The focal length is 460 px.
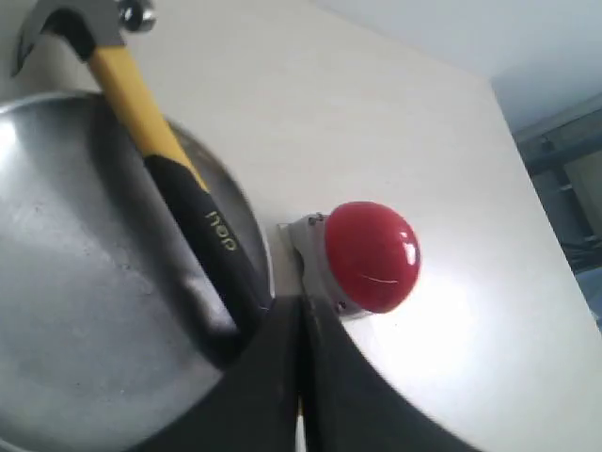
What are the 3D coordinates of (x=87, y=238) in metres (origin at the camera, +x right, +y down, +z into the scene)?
(-0.116, 0.018, 0.254)

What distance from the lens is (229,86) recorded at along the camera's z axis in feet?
1.238

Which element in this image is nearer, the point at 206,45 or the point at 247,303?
the point at 247,303

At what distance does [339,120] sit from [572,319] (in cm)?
53.9

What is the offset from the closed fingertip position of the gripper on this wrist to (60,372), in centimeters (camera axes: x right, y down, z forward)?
(-11.6, 4.9, 10.5)

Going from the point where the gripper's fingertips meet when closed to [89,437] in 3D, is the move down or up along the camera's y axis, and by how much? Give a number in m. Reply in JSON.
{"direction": "down", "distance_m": 0.077}

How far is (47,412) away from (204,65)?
10.14 inches

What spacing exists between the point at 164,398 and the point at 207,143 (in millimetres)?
173

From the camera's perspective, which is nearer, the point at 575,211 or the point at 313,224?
the point at 313,224

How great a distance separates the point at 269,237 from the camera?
351mm

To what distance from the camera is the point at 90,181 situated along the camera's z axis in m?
0.262

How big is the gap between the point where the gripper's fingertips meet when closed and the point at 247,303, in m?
0.152

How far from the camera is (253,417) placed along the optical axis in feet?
0.216

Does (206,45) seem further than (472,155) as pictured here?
No

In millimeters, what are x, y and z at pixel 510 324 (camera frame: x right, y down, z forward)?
(262, 148, 580)

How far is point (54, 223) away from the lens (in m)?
0.244

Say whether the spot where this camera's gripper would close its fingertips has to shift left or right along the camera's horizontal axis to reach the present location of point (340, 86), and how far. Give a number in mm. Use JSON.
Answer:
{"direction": "right", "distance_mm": 42}

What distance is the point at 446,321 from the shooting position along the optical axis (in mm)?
481

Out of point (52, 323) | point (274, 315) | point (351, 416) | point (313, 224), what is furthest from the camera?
point (313, 224)

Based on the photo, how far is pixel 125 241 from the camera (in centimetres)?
26.8

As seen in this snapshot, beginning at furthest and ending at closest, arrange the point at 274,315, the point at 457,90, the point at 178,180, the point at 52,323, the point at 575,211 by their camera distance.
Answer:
1. the point at 575,211
2. the point at 457,90
3. the point at 178,180
4. the point at 52,323
5. the point at 274,315

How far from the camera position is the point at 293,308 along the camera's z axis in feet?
0.348

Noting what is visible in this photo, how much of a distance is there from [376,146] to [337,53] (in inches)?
4.49

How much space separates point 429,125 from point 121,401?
51.8cm

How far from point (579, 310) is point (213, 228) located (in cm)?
74.4

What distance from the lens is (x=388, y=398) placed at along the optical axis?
72 millimetres

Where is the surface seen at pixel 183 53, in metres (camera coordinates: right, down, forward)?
(-0.088, -0.115, 0.354)
